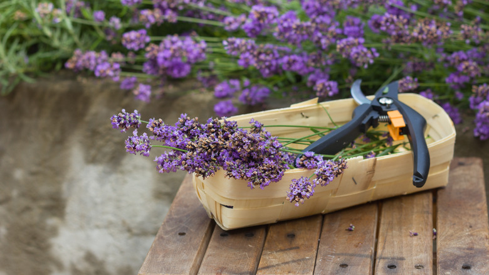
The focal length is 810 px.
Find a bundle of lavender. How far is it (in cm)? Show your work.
Pixel: (244, 152)
Endpoints: (113, 127), (402, 144)
Apparent span = √((402 - 113)² + (144 - 127)²) = 289 px
Physical span ≈ 31.0 cm
Depth = focal length × physical span / apparent span = 810 × 31.0 / 289 = 86.9 cm
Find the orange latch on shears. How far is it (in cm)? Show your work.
Pixel: (395, 124)
Endpoints: (394, 110), (397, 140)
Apparent span = √((397 - 394)² + (140 - 110)²) = 30 px
Physical span ≈ 3.6 cm
Depth = focal length × physical span / apparent span = 810 × 3.6 / 30 = 97.2 cm
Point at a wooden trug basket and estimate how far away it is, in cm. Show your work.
Pixel: (340, 189)
Endpoints: (200, 199), (454, 137)
Apparent span = √((454 - 200)² + (199 - 137)²) = 261 px
Physical span ≈ 30.6 cm
Depth = focal length × physical span / apparent span = 810 × 30.6 / 261 = 95.0 cm
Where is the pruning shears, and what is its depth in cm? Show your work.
Pixel: (373, 118)
Endpoints: (314, 142), (423, 135)
Apparent span = √((423 - 314)² + (142 - 135)²) = 109 px
Physical span ≈ 13.1 cm
Depth = focal length × physical span / apparent span = 810 × 13.1 / 109 = 97.3 cm
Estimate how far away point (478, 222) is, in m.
0.955
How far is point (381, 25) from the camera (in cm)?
120.5
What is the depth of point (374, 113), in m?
1.002
